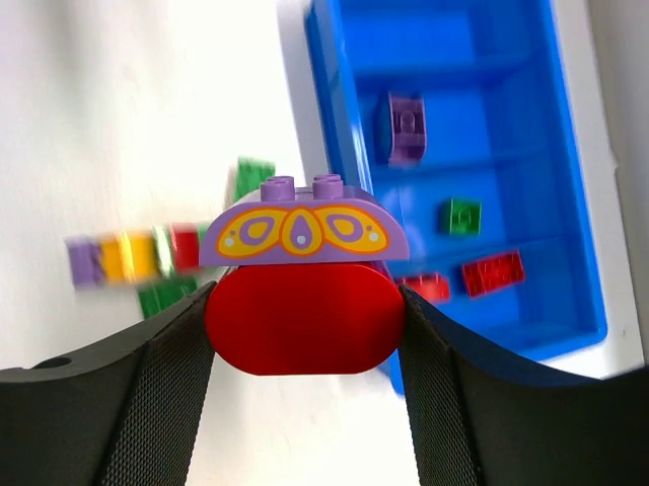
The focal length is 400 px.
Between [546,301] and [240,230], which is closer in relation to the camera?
[240,230]

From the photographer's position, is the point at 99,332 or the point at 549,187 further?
the point at 549,187

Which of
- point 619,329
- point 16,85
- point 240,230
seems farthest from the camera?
point 619,329

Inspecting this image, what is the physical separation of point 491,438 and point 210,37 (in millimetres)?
384

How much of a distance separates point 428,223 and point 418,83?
0.424 ft

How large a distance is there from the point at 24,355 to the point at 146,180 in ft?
0.550

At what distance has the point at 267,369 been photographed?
0.129 m

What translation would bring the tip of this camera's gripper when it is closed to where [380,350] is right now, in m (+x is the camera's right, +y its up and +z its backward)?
(0.024, -0.016, 0.023)

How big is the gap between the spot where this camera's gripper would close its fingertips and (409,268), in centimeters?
24.3

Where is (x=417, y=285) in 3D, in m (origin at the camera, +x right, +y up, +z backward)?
(0.084, -0.033, -0.361)

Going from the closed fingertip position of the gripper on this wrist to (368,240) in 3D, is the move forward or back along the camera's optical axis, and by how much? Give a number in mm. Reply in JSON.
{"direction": "back", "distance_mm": 35}

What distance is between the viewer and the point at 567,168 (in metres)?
0.333

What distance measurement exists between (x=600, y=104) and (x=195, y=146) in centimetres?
44.8

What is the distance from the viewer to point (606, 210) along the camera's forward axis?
44.4 centimetres

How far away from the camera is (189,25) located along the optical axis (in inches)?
13.68

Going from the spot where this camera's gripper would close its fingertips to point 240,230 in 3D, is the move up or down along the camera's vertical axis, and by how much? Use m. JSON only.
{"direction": "up", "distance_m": 0.022}

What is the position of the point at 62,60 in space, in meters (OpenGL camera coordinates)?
(-0.216, 0.156, -0.323)

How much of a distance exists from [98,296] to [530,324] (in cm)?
39.8

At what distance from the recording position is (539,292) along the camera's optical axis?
1.256ft

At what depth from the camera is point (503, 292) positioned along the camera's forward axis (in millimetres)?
401

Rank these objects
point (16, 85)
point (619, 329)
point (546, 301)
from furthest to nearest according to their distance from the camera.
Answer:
1. point (619, 329)
2. point (546, 301)
3. point (16, 85)

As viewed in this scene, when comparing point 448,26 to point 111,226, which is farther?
point 448,26

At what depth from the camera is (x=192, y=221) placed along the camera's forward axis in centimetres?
34.2

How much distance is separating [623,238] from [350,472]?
394 mm

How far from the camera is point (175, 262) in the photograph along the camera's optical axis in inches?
10.96

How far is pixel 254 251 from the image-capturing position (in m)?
0.117

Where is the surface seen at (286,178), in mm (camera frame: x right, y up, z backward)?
(-12, 22, -125)
